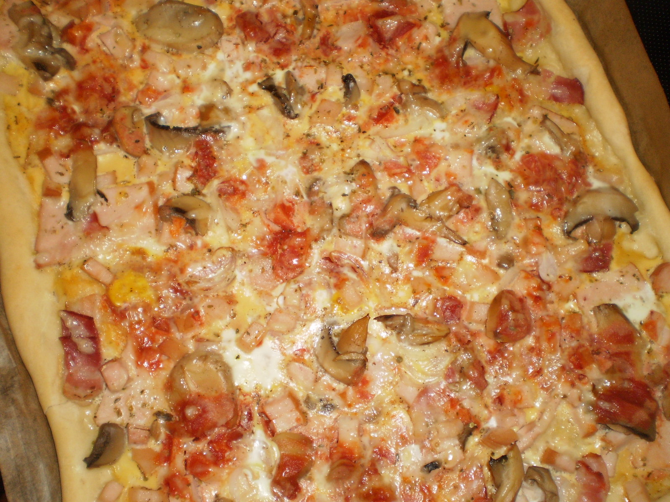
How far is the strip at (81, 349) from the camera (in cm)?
36.5
